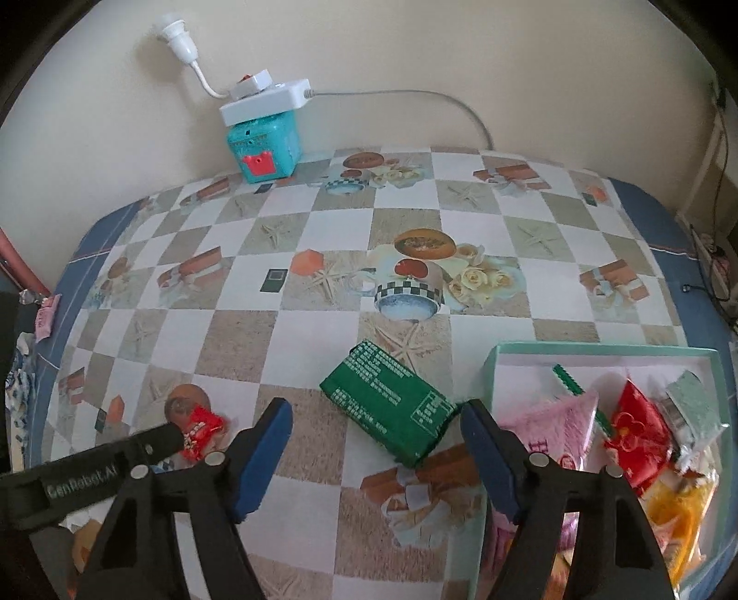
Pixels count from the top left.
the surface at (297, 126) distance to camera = 31.4cm
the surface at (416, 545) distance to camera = 12.8cm
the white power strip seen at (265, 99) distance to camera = 22.8cm
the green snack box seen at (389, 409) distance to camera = 14.8cm
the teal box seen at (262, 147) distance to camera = 27.5cm
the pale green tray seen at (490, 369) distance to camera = 15.5cm
